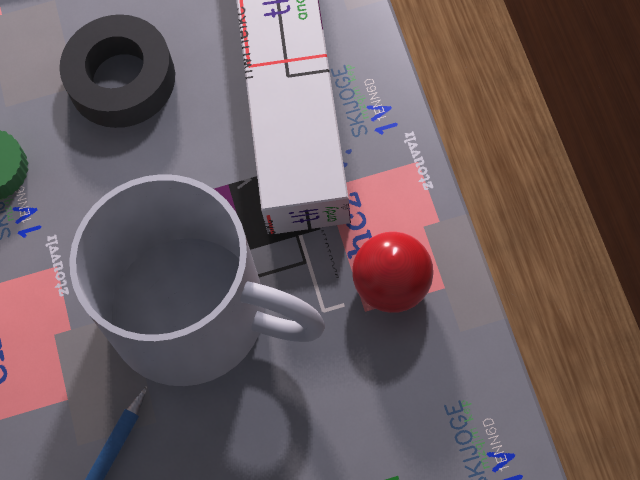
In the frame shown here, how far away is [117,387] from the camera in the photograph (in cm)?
59.7

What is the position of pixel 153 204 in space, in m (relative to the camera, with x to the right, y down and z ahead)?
(-0.080, -0.017, 0.577)

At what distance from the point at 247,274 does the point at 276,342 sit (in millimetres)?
69

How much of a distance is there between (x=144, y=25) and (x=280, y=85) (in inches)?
3.58

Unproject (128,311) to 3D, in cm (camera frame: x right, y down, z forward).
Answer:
(-9.7, 3.6, 60.8)

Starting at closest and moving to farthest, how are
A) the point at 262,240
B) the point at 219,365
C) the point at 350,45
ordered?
1. the point at 219,365
2. the point at 262,240
3. the point at 350,45

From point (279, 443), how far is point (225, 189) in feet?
0.456

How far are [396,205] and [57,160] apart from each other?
18.4 centimetres

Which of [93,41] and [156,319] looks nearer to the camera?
[156,319]

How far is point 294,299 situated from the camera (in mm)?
540

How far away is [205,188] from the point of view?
55.1 centimetres

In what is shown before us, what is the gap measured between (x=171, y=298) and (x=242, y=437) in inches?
3.16

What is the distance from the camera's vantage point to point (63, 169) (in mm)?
644

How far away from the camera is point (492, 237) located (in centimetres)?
157.6

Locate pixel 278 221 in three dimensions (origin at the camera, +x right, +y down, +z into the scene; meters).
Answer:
(-0.021, -0.009, 0.607)

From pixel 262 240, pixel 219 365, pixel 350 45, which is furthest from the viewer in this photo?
pixel 350 45

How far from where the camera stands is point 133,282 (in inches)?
24.14

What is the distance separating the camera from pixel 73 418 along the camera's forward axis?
59.3cm

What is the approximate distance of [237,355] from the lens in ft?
1.929

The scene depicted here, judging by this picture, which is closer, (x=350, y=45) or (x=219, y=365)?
(x=219, y=365)

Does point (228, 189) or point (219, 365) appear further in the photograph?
point (228, 189)

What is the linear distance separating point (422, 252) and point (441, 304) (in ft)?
0.123

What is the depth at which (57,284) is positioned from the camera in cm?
62.0
